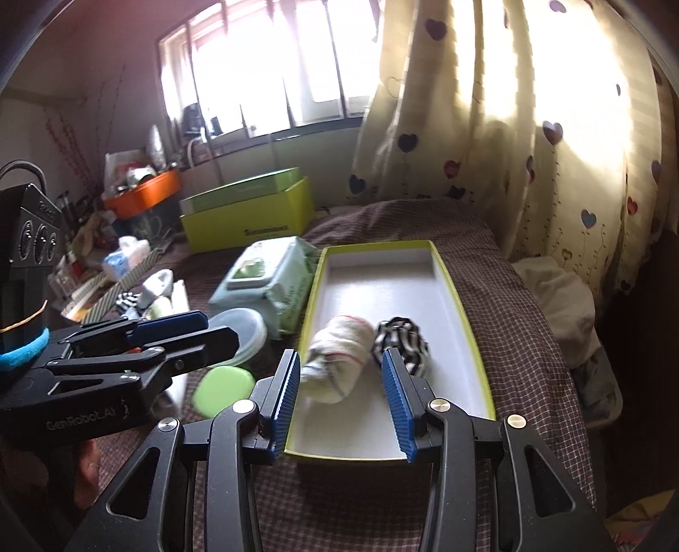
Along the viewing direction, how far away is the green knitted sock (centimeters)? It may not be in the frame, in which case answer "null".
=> null
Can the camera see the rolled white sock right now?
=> yes
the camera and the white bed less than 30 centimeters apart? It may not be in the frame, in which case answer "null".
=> null
